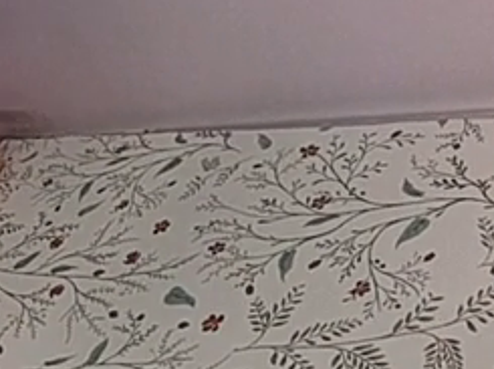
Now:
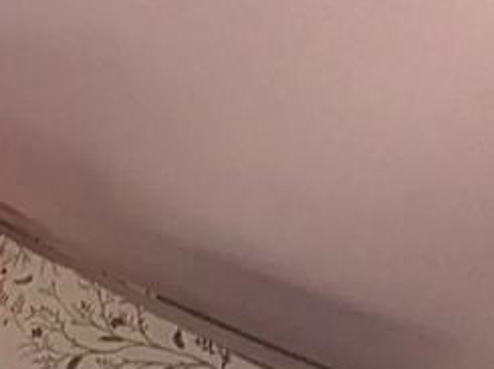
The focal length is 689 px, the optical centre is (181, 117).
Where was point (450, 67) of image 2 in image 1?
out of view
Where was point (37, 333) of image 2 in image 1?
[48, 183]
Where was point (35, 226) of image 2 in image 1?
[33, 119]
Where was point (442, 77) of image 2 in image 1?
out of view
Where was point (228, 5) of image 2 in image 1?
out of view
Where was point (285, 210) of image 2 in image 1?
out of view
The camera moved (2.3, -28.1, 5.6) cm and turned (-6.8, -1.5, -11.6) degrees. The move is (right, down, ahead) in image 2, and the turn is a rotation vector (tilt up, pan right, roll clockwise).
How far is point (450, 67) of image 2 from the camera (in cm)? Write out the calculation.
Match in image 1: out of view, so can't triangulate
Estimated depth ≈ 33.8 cm
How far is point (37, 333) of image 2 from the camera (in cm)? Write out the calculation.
Match in image 1: (48, 183)
Lens distortion: too large to triangulate
Estimated depth ≈ 71.3 cm
